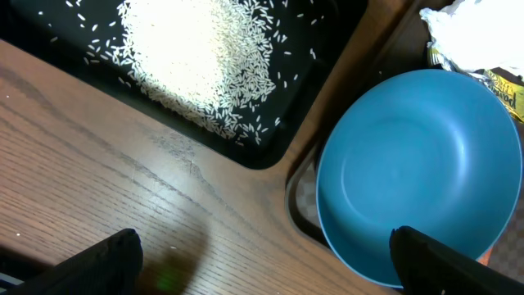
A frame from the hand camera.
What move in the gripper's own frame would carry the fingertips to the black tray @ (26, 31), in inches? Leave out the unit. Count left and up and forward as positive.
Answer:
[7.8, 2.5, 6.6]
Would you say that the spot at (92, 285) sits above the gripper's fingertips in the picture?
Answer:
No
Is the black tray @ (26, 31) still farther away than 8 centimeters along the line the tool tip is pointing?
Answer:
Yes
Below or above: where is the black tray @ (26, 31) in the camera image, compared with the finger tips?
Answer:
Above
